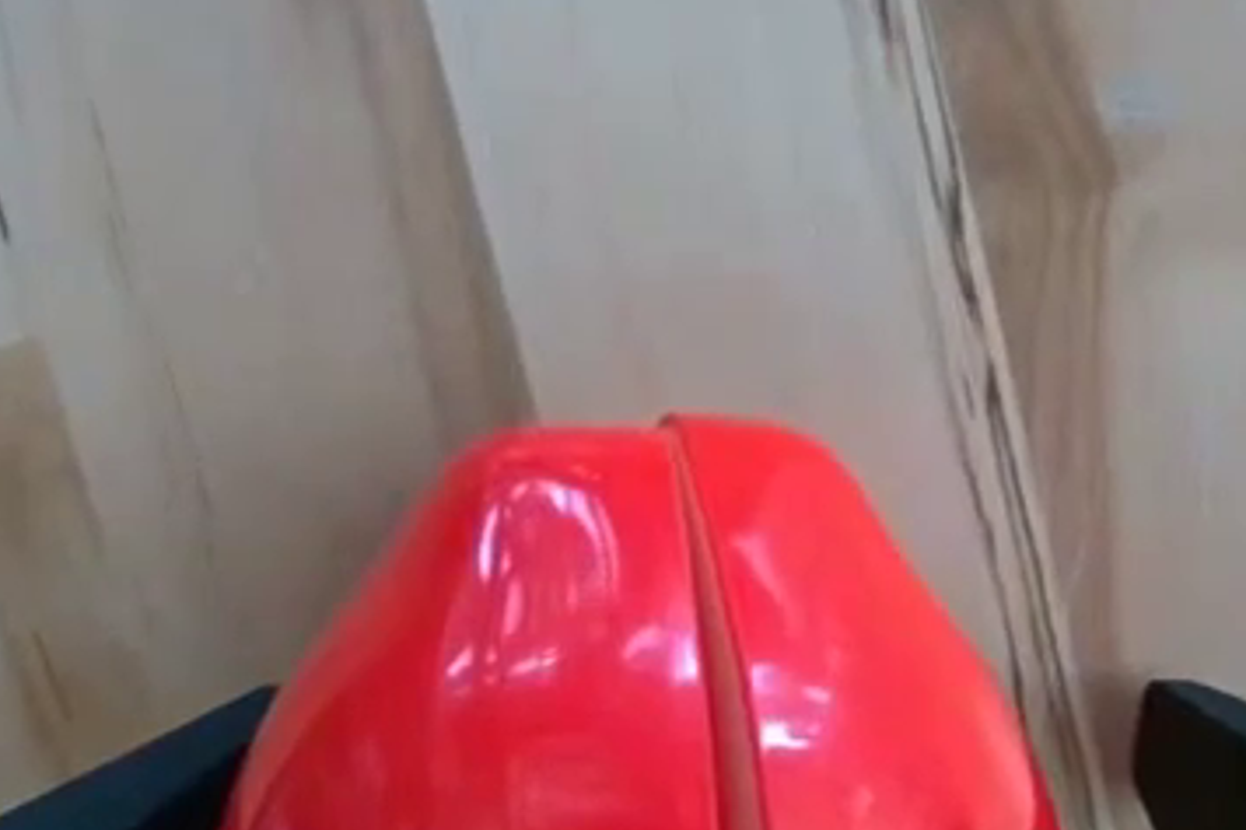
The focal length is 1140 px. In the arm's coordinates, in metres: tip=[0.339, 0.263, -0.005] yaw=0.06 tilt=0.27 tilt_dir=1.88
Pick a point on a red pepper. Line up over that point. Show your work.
Red pepper: at (649, 817)
Where the gripper would land: (732, 729)
Error right in the picture: about -0.006 m
Error up in the picture: about 0.005 m (as if seen from straight overhead; perspective puts the point's pixel below the landing spot)
Picture right, in the arm's axes = (cos(yaw), sin(yaw)) = (cos(0.06), sin(0.06)) = (0.998, 0.060)
Picture up, in the arm's axes = (-sin(yaw), cos(yaw)) = (-0.060, 0.998)
Move = error right * picture right + error up * picture up = -0.006 * (0.998, 0.060) + 0.005 * (-0.060, 0.998) = (-0.006, 0.005) m
Goal = tip + move = (0.339, 0.263) + (-0.006, 0.005) = (0.333, 0.268) m
Length of the move = sqrt((-0.006)^2 + 0.005^2) = 0.008 m
Lined up already (within 0.02 m)? 0.008 < 0.02, so yes
